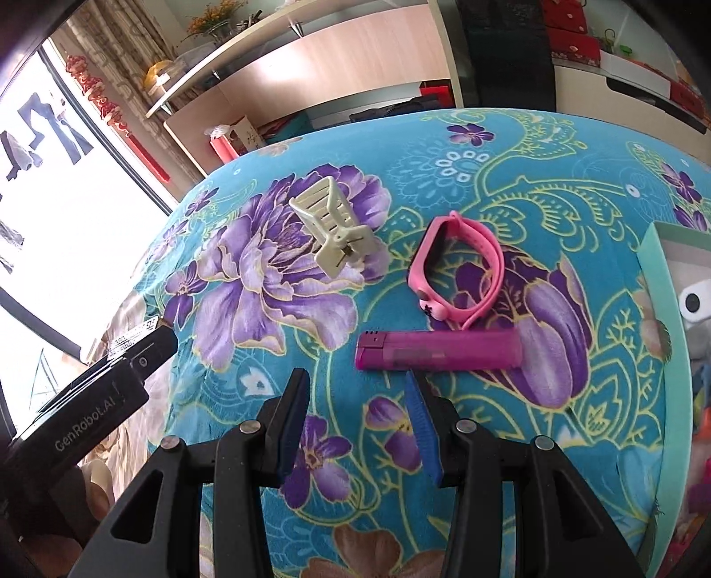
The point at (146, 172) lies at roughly 95.7 cm from the camera.
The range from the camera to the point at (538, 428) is 9.0 cm.
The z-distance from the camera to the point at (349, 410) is 12.4 cm.
